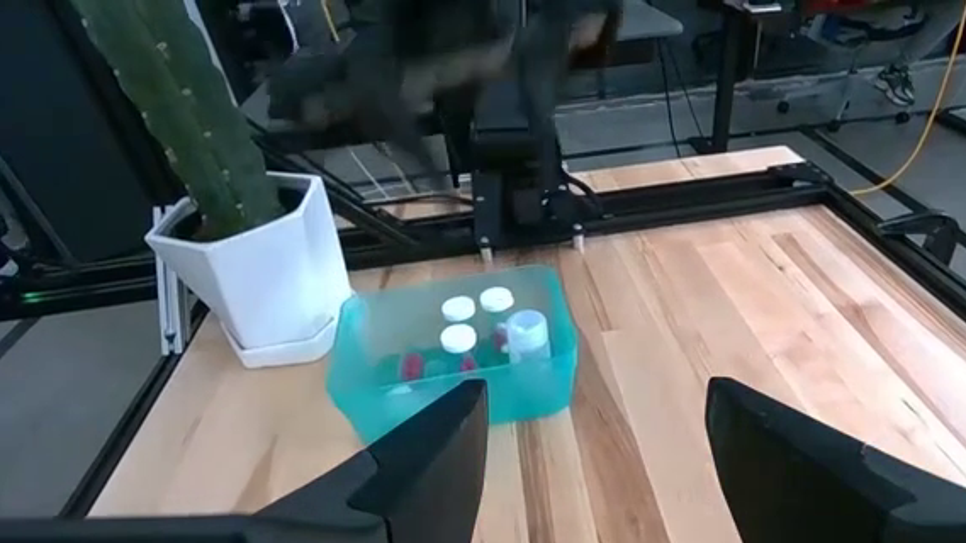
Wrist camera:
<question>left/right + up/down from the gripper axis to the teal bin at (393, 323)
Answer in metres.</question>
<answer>0.150 m to the left and 0.127 m down.</answer>
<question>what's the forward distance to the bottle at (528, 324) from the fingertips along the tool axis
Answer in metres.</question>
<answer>0.299 m.</answer>
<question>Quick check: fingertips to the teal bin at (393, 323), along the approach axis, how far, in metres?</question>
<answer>0.346 m.</answer>
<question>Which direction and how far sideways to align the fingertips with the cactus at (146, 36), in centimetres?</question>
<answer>29.0 cm to the left.</answer>
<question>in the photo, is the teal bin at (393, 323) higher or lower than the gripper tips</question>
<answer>Higher.</answer>
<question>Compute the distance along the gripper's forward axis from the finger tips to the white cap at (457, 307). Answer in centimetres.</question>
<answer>33.0 cm.</answer>
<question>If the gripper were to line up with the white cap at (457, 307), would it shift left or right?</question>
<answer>Left.</answer>
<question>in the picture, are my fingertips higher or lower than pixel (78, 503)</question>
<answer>Higher.</answer>
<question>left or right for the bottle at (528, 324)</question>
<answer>Left.</answer>
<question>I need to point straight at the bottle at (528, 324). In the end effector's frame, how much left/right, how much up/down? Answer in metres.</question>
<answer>0.030 m to the left and 0.109 m down.</answer>
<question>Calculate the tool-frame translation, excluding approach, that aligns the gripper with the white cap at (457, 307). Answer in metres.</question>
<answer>0.090 m to the left and 0.107 m down.</answer>
